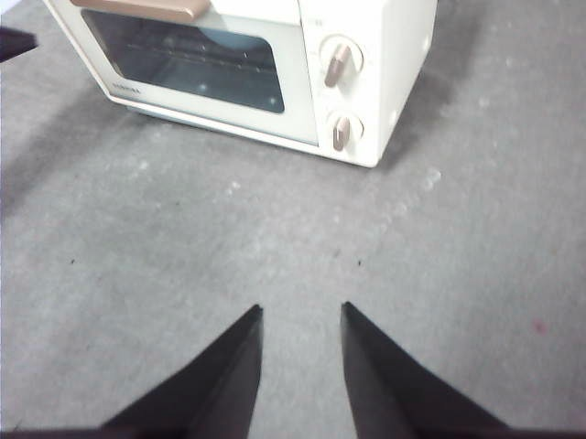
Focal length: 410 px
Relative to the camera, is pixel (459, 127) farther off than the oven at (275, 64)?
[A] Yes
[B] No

[A] Yes

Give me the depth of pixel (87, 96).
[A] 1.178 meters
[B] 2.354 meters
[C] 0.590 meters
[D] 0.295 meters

[C] 0.590 meters

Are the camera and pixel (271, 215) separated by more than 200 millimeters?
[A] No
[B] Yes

[B] Yes

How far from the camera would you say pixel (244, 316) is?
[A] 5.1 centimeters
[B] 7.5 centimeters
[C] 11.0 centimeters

[C] 11.0 centimeters

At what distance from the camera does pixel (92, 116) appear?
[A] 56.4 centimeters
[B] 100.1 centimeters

[A] 56.4 centimeters

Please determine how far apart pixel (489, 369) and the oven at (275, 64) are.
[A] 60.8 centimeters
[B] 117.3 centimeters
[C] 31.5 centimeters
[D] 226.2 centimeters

[C] 31.5 centimeters

